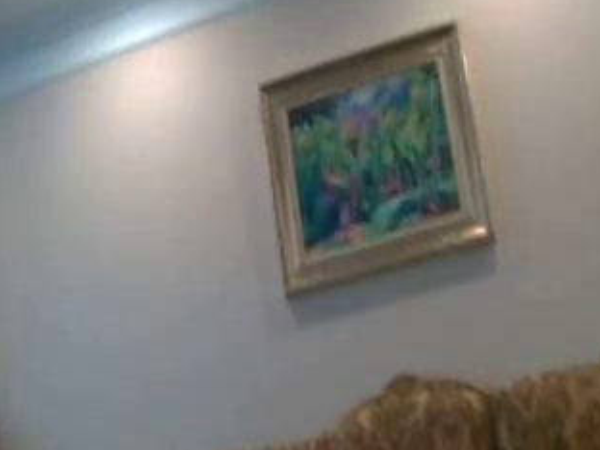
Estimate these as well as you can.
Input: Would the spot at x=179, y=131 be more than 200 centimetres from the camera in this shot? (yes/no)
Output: yes
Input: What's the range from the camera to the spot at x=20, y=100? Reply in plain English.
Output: In camera coordinates, the spot at x=20, y=100 has a depth of 282 centimetres.
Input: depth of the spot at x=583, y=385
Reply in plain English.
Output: The picture puts the spot at x=583, y=385 at a depth of 186 centimetres.
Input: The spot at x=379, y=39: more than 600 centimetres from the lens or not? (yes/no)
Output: no
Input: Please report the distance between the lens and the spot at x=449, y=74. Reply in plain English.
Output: The spot at x=449, y=74 sits 241 centimetres from the camera.
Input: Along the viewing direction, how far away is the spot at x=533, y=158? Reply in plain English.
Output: The depth at the spot at x=533, y=158 is 232 centimetres.
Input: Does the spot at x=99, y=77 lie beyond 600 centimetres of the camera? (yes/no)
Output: no
